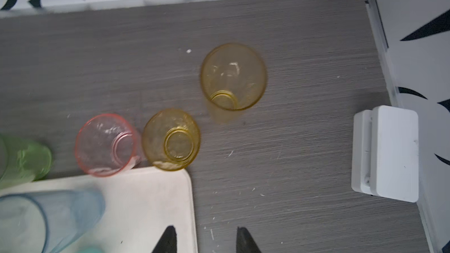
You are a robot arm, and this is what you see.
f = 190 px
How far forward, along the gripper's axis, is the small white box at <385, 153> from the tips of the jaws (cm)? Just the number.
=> 20.1
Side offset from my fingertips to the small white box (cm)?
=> right 28.4
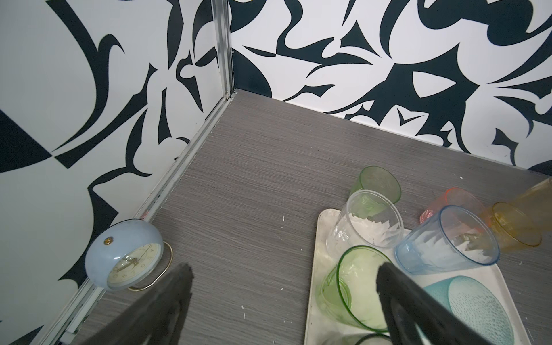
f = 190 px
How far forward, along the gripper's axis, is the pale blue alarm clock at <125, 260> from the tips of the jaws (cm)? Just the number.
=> 11.7
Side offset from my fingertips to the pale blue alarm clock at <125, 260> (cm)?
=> left 21.2
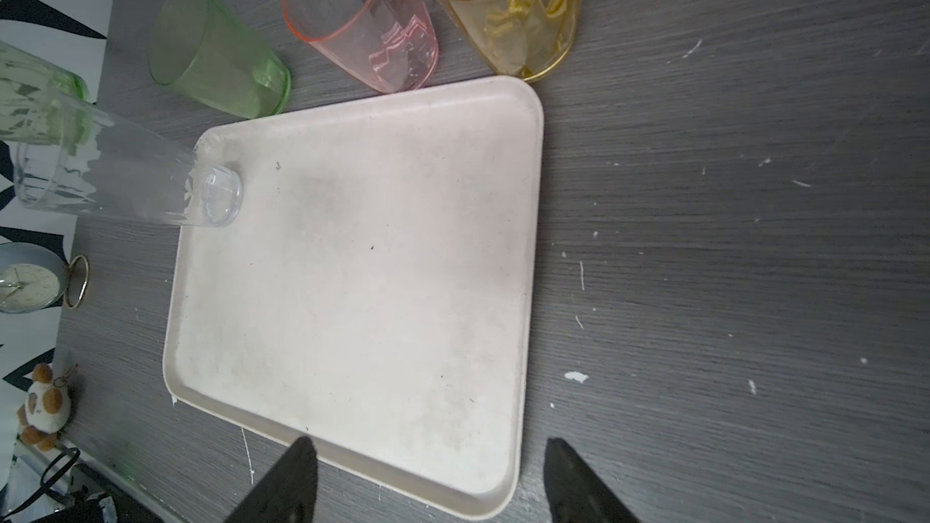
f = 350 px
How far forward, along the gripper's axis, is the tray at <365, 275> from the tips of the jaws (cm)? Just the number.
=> 18.1
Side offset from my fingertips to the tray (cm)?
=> left 6.0
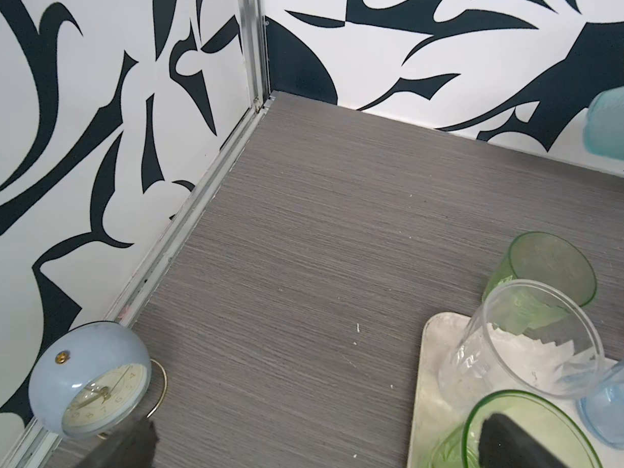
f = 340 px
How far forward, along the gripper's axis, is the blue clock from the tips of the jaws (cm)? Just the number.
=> 13.1
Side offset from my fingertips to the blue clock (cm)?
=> left 17.4
